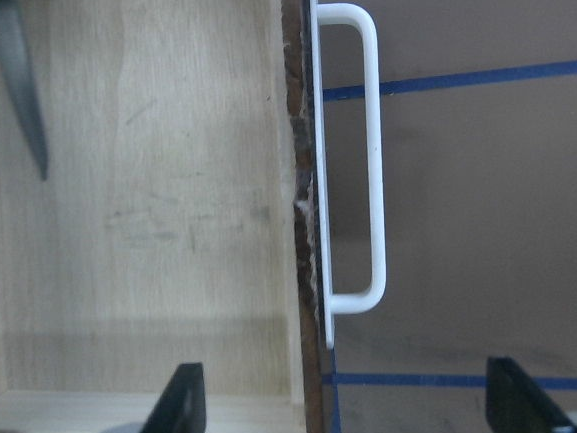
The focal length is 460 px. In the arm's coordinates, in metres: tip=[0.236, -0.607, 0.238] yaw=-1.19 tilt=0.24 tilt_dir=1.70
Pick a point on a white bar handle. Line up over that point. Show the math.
White bar handle: pixel (329, 14)
Going straight down, the gripper lands at: (370, 302)
Gap right in the picture ≈ -0.019 m
Gap up in the picture ≈ 0.154 m
Picture right, in the arm's axes = (cos(yaw), sin(yaw)) = (cos(-1.19), sin(-1.19)) = (0.372, -0.928)
Picture up, in the arm's axes = (-sin(yaw), cos(yaw)) = (0.928, 0.372)
Move = gap right × picture right + gap up × picture up = -0.019 × (0.372, -0.928) + 0.154 × (0.928, 0.372) = (0.136, 0.075) m
Goal = tip + move = (0.236, -0.607) + (0.136, 0.075) = (0.372, -0.532) m
Distance to move = √(0.136² + 0.075²) = 0.155 m
Lined up already (within 0.02 m)? 0.155 ≥ 0.02, so no
